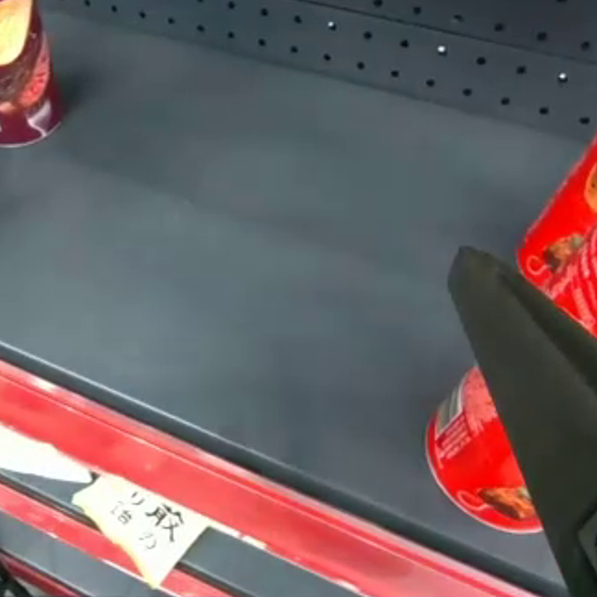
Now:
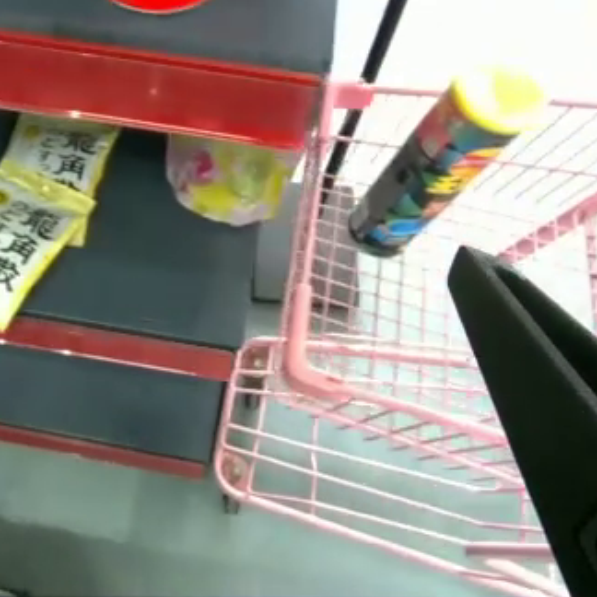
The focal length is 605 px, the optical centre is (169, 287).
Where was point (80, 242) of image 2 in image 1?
hidden
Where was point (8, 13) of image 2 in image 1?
[327, 489]
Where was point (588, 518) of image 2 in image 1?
on the gripper
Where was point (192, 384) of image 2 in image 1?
out of view
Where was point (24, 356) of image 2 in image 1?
hidden
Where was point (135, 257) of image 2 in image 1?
hidden
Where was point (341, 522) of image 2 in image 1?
out of view
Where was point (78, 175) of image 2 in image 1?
hidden
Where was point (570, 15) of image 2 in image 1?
out of view
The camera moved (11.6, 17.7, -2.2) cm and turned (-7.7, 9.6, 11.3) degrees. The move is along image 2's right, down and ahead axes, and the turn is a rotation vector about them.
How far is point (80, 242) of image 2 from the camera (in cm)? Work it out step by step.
In image 1: hidden, so can't triangulate
Estimated depth ~ 71.3 cm
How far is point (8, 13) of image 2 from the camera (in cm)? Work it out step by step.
In image 1: (327, 489)
Lens distortion: small
Corrected for the turn = (327, 489) rotated by (7.7, -9.6, -11.3) degrees = (246, 375)
Parallax in y = 375 - 13 = 362 px
Pixels from centre = 375 - 287 = 88 px
Depth = (focal length * move down - pixels from centre * move ahead) / parallax = (605 * 17.7 - 88 * (-2.2)) / 362 = (10708.5 - (-193.6)) / 362 = 10902.1 / 362 = 30.1 cm
